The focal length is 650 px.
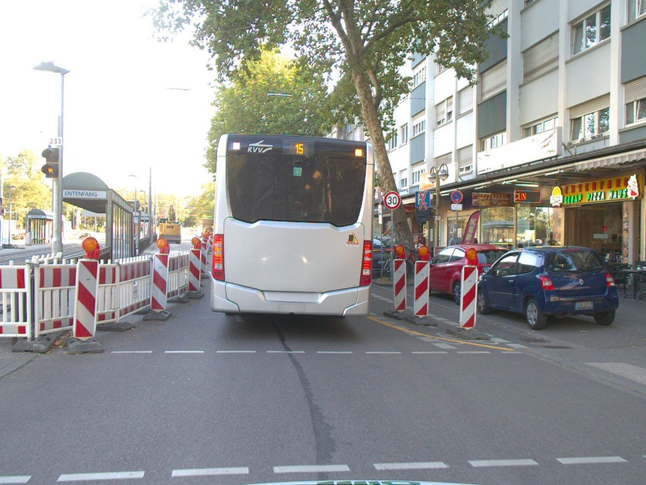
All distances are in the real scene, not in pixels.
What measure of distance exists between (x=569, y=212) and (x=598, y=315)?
1060 centimetres

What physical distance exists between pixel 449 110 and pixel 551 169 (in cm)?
1609

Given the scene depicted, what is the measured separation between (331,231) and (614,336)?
5.33 m

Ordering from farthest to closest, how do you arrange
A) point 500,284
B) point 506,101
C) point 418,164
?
point 418,164, point 506,101, point 500,284

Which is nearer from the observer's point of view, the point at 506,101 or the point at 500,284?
the point at 500,284

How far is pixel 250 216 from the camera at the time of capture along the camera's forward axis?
968cm

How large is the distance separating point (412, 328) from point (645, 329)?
4228 millimetres

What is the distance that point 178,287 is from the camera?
15075 millimetres

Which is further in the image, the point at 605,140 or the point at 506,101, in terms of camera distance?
the point at 506,101

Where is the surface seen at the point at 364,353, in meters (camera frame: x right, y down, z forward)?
(0.58, 1.47, 9.07)

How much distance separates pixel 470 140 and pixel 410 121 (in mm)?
9350

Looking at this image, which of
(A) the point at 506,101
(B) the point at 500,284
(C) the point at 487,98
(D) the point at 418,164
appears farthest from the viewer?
(D) the point at 418,164

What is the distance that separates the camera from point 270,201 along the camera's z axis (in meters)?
9.73

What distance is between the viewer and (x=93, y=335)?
29.9ft

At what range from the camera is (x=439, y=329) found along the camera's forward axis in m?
11.8

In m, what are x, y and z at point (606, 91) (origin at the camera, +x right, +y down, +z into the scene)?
(8.78, -4.45, 20.01)

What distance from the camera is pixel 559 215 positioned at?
74.6 ft

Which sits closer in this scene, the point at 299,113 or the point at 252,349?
the point at 252,349

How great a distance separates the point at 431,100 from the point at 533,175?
1705 centimetres

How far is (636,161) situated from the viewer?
17181 millimetres

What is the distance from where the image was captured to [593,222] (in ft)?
85.4

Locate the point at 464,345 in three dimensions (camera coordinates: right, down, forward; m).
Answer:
(2.20, 1.53, 10.15)

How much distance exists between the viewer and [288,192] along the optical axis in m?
9.73
